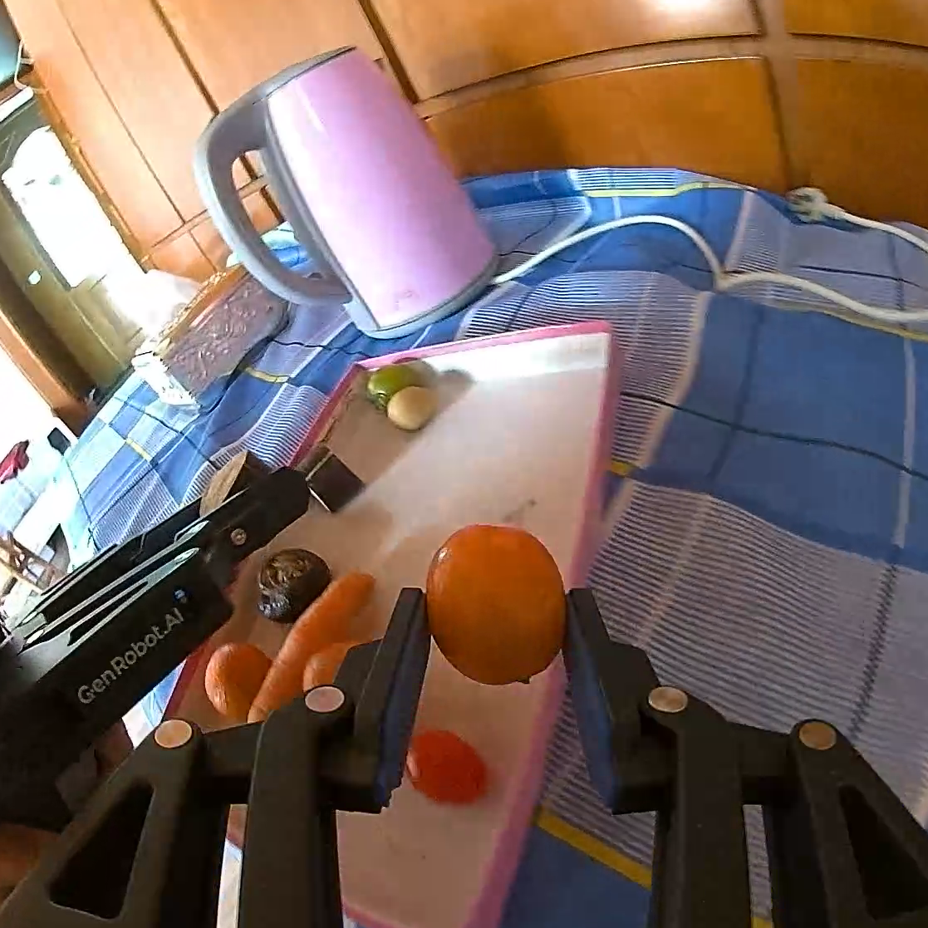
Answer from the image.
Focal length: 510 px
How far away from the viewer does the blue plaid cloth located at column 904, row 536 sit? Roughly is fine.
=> About 17 cm
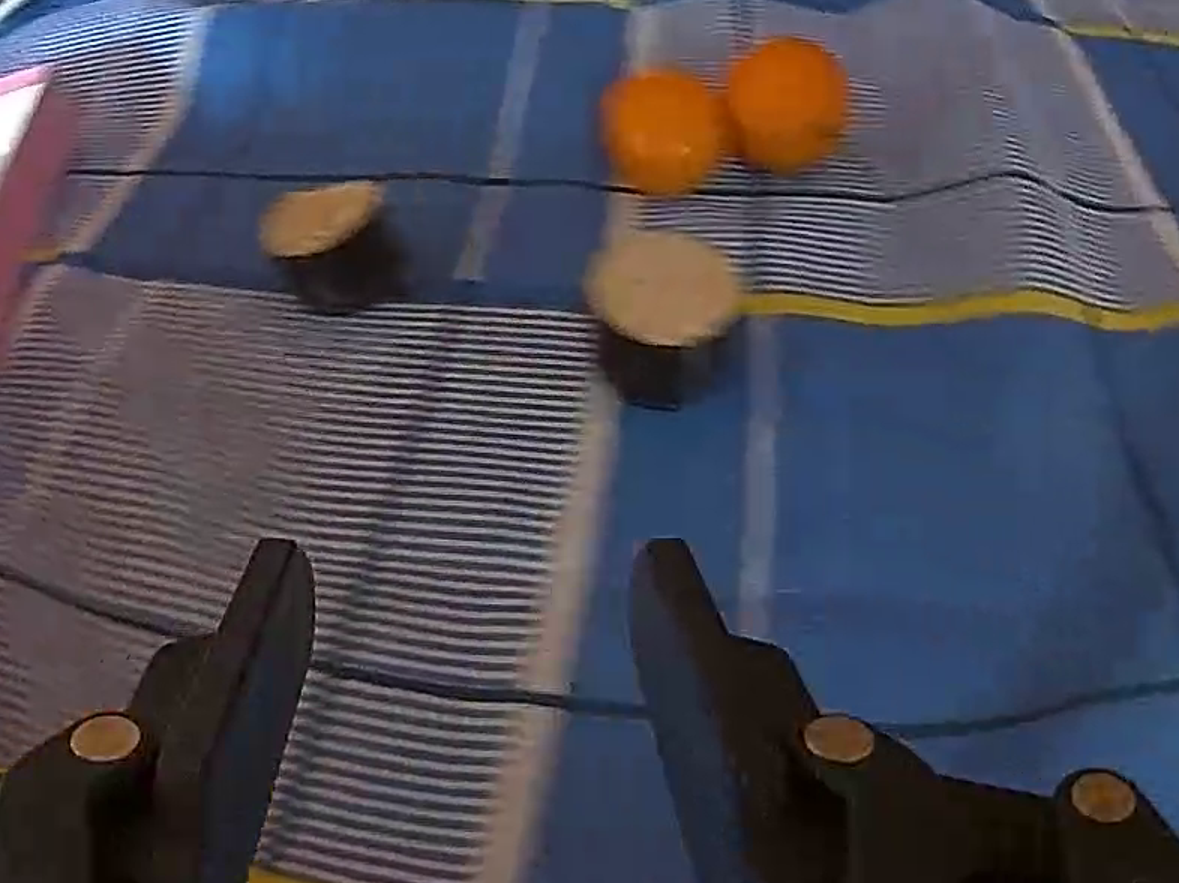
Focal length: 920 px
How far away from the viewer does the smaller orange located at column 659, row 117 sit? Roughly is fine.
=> About 25 cm
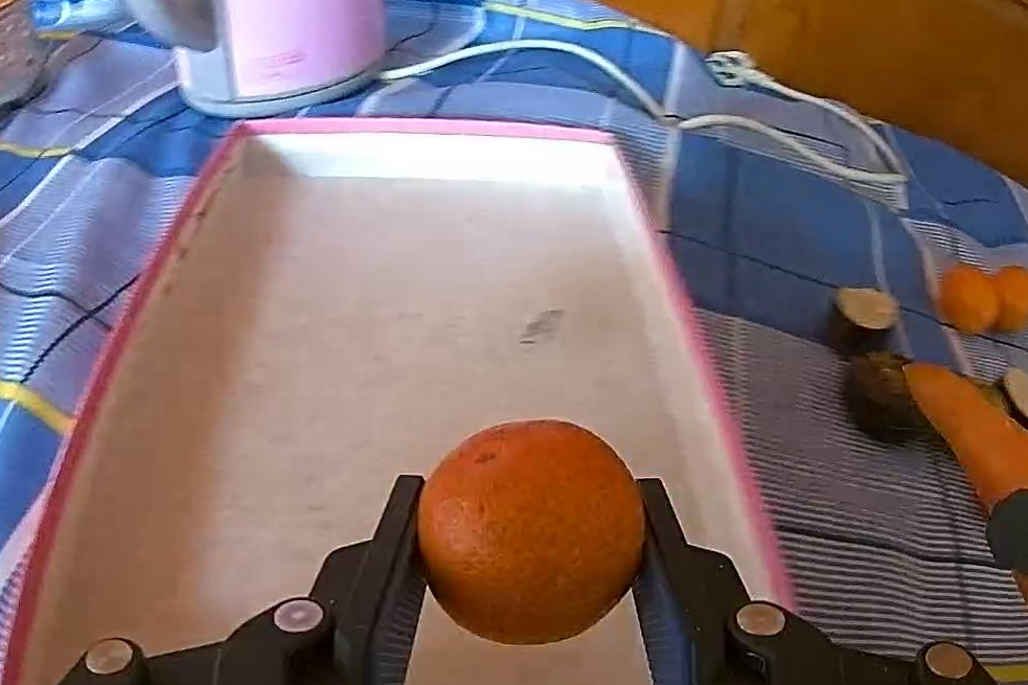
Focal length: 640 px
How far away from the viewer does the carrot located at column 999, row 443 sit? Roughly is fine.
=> About 20 cm
